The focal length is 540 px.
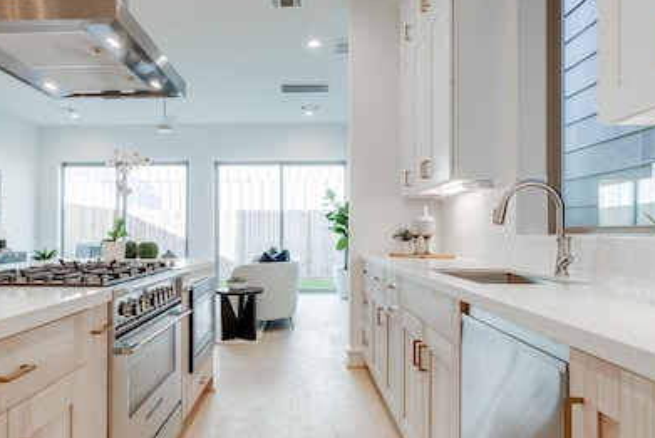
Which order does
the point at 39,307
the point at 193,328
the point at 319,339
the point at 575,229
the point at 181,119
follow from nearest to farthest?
the point at 39,307 < the point at 575,229 < the point at 193,328 < the point at 319,339 < the point at 181,119

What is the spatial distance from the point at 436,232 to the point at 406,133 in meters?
0.80

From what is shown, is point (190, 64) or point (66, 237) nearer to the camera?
point (190, 64)

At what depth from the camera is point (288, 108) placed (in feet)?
26.2

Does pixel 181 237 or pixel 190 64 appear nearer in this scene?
pixel 190 64

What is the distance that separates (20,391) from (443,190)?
2.94 meters

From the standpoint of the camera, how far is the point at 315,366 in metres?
4.17

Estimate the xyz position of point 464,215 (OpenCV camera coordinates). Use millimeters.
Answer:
(911, -16, 3634)

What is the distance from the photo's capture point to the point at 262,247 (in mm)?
9106

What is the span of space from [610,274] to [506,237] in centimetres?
100

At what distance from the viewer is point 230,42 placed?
531 cm

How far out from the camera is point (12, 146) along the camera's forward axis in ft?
27.0

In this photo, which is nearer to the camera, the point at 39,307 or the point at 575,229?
the point at 39,307

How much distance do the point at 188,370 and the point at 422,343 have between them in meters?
1.33

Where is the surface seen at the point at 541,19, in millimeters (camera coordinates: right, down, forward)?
(1065, -989, 2789)

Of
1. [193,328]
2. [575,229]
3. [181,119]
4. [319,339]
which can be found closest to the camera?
[575,229]

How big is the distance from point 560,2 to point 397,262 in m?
1.54

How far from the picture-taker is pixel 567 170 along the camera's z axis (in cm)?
264

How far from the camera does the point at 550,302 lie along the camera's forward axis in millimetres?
1300

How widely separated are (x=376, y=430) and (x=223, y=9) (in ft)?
11.6

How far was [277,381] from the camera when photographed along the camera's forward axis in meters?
3.70

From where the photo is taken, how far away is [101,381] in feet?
5.10

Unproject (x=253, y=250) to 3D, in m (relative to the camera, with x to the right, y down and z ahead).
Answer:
(-1.27, 0.55, 9.06)
